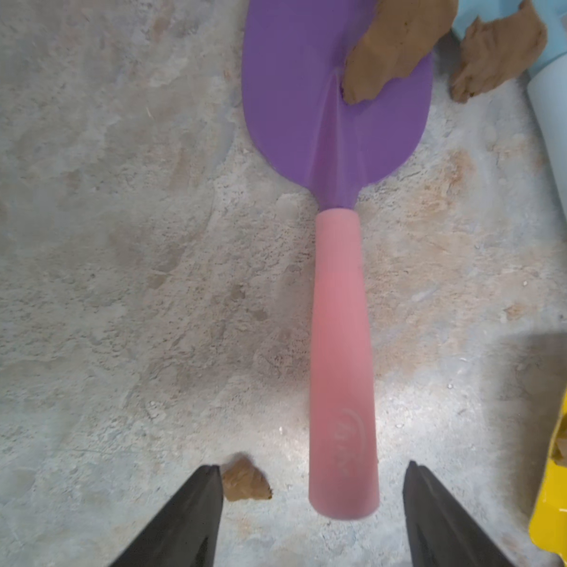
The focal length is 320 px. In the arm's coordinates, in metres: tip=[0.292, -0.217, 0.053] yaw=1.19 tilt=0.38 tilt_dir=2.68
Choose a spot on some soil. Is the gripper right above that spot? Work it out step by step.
Soil: at (393, 44)
Going straight down, the gripper lands at: (314, 467)
Offset right in the image: about 0.028 m
Offset up in the image: about 0.131 m
Image right, in the arm's axes = (cos(yaw), sin(yaw)) = (cos(1.19), sin(1.19)) = (0.372, 0.928)
Image up, in the arm's axes = (-sin(yaw), cos(yaw)) = (-0.928, 0.372)
Move = offset right * image right + offset up * image up = 0.028 * (0.372, 0.928) + 0.131 * (-0.928, 0.372) = (-0.111, 0.075) m
Goal = tip + move = (0.292, -0.217) + (-0.111, 0.075) = (0.181, -0.142) m
Distance to move = sqrt((-0.111)^2 + 0.075^2) = 0.134 m
Lined up (within 0.02 m)? 0.134 >= 0.02, so no
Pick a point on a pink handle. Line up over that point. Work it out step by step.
Pink handle: at (342, 344)
Going straight down, the gripper lands at: (314, 467)
Offset right in the image: about 0.010 m
Offset up in the image: about 0.035 m
Image right, in the arm's axes = (cos(yaw), sin(yaw)) = (cos(1.19), sin(1.19)) = (0.372, 0.928)
Image up, in the arm's axes = (-sin(yaw), cos(yaw)) = (-0.928, 0.372)
Move = offset right * image right + offset up * image up = 0.010 * (0.372, 0.928) + 0.035 * (-0.928, 0.372) = (-0.029, 0.022) m
Goal = tip + move = (0.292, -0.217) + (-0.029, 0.022) = (0.263, -0.195) m
Distance to move = sqrt((-0.029)^2 + 0.022^2) = 0.036 m
Lined up already (within 0.02 m)? 0.036 >= 0.02, so no
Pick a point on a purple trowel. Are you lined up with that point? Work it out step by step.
Purple trowel: at (300, 98)
Going straight down, the gripper lands at: (314, 467)
Offset right in the image: about -0.004 m
Offset up in the image: about 0.120 m
Image right, in the arm's axes = (cos(yaw), sin(yaw)) = (cos(1.19), sin(1.19)) = (0.372, 0.928)
Image up, in the arm's axes = (-sin(yaw), cos(yaw)) = (-0.928, 0.372)
Move = offset right * image right + offset up * image up = -0.004 * (0.372, 0.928) + 0.120 * (-0.928, 0.372) = (-0.113, 0.041) m
Goal = tip + move = (0.292, -0.217) + (-0.113, 0.041) = (0.179, -0.176) m
Distance to move = sqrt((-0.113)^2 + 0.041^2) = 0.120 m
Lined up (within 0.02 m)? 0.120 >= 0.02, so no
